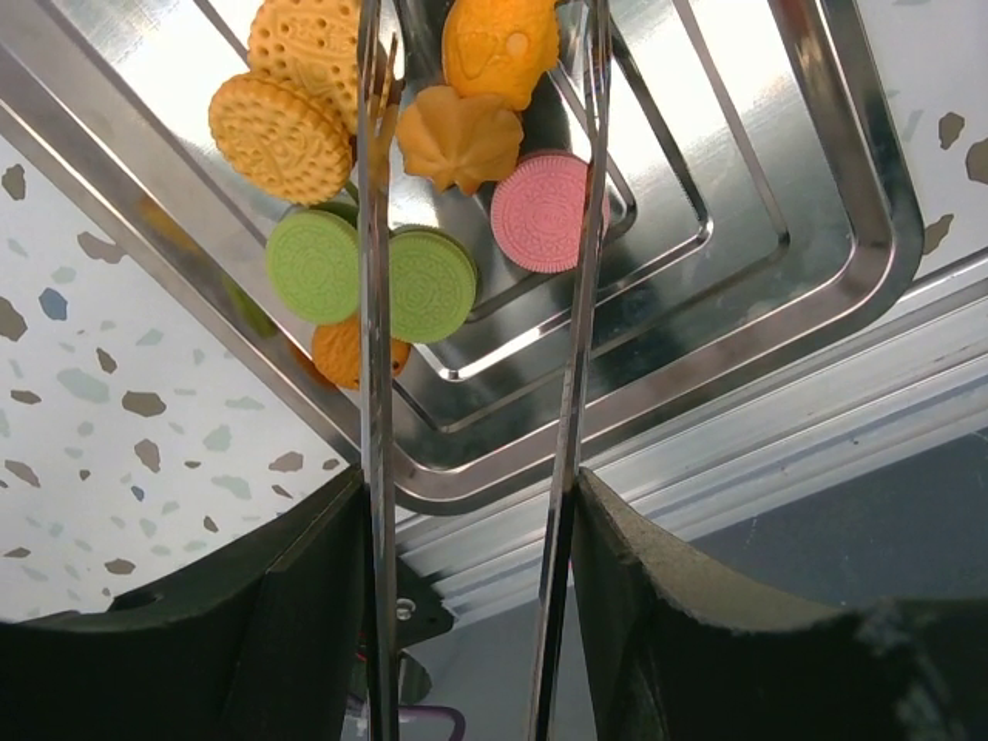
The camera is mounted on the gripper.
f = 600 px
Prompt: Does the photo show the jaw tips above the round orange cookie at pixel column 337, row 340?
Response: no

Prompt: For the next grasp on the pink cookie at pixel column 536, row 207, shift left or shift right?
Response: right

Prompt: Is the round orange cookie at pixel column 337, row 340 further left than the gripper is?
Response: yes

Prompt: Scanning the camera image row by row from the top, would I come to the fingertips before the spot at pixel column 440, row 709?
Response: yes

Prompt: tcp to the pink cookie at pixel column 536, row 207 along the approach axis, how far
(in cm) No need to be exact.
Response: 11 cm

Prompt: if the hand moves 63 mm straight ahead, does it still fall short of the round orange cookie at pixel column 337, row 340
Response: yes

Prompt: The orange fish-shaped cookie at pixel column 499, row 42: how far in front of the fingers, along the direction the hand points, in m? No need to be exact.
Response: 0.12 m

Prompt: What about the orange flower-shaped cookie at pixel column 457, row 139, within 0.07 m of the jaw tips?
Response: no

